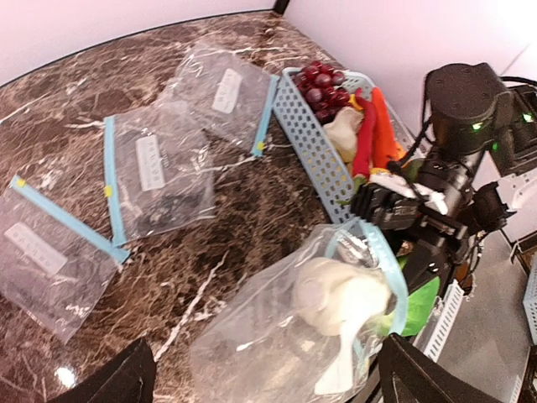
1. How far left or right should I steer the arm to line up with the red pepper at column 362, row 159?
5.1 inches right
2. Which of the basket at column 327, row 171 or the bag at column 59, row 266 is nearest the gripper's fingertips?
the bag
3. distance from camera to the red pepper at column 362, row 159?
14.2 inches
